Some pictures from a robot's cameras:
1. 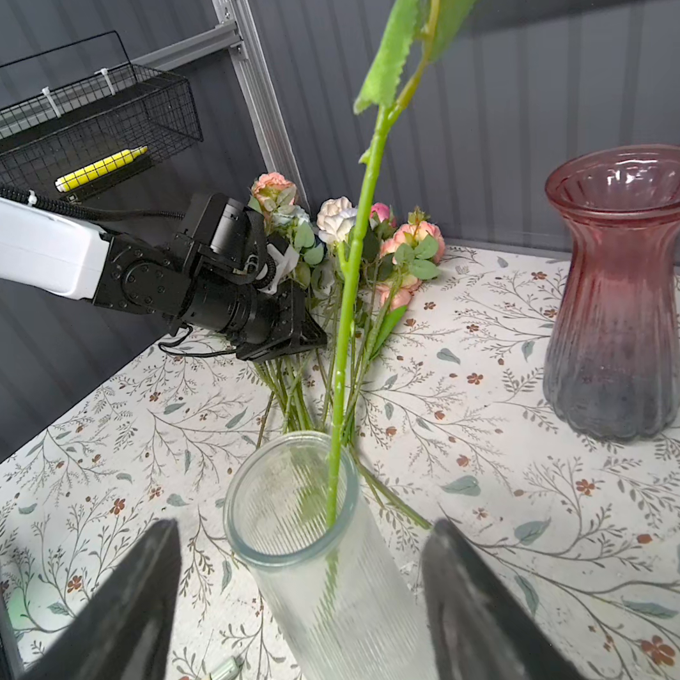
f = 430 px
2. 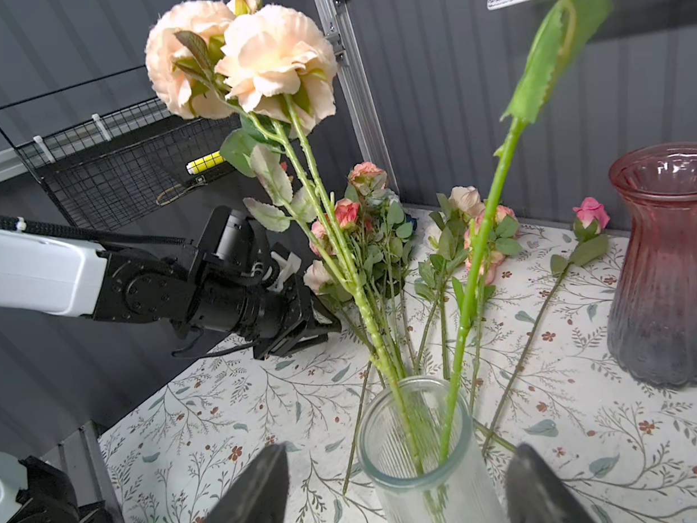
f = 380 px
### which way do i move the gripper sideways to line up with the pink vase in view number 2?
Right

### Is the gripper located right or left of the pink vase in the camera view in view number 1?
Left

